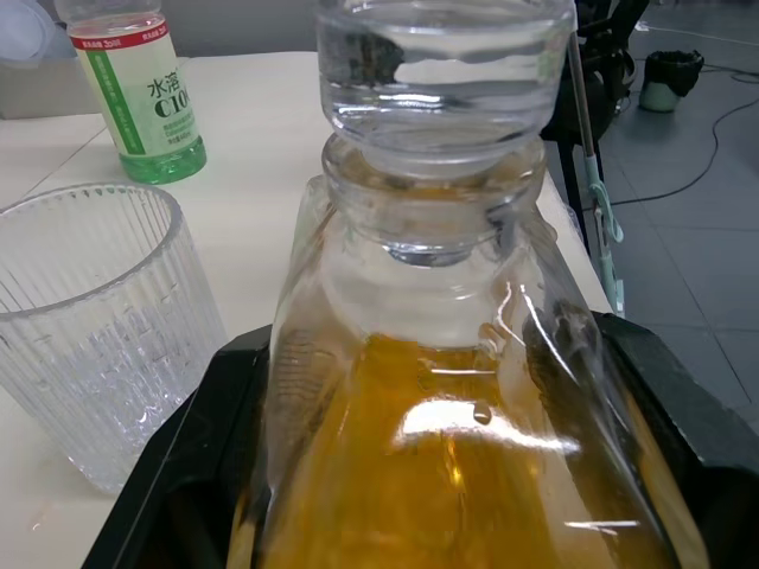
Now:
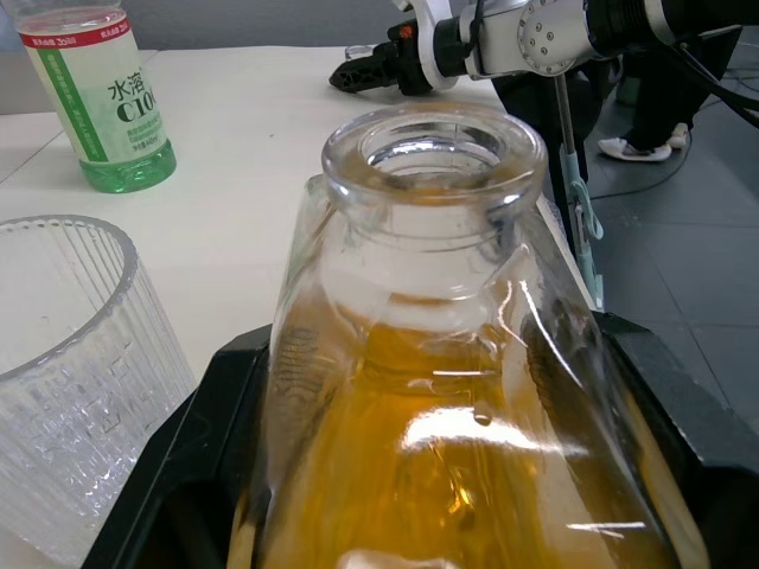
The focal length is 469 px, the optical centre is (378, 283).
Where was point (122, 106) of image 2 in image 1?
[160, 102]
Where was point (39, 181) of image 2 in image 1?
[82, 174]
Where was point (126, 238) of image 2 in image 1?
[170, 201]
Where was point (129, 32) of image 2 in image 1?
[167, 35]
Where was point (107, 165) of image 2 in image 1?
[144, 158]
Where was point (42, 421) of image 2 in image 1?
[102, 344]
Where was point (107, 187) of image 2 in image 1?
[143, 179]
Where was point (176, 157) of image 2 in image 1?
[206, 152]
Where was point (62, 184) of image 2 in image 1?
[103, 176]
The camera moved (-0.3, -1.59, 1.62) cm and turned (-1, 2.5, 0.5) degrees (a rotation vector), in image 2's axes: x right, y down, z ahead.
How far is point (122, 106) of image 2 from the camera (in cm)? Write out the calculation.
In image 1: (160, 102)
Lens distortion: small
Corrected for the turn = (160, 102) rotated by (1, -2.5, -0.5) degrees = (131, 91)
Shift in y = 91 - 106 = -15 px
Pixels from centre = 91 - 283 = -192 px
Depth = (focal length · move down - pixels from centre · move ahead) / shift = (469 · (-1.59) - (-192) · 1.62) / (-15) = (-745.71 - (-311.04)) / (-15) = -434.67 / (-15) = 29.0 cm
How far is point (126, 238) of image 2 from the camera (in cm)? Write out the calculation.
In image 1: (170, 201)
Lens distortion: small
Corrected for the turn = (170, 201) rotated by (1, -2.5, -0.5) degrees = (144, 193)
Shift in y = 193 - 238 = -45 px
Pixels from centre = 193 - 283 = -90 px
Depth = (focal length · move down - pixels from centre · move ahead) / shift = (469 · (-1.59) - (-90) · 1.62) / (-45) = (-745.71 - (-145.8)) / (-45) = -599.91 / (-45) = 13.3 cm
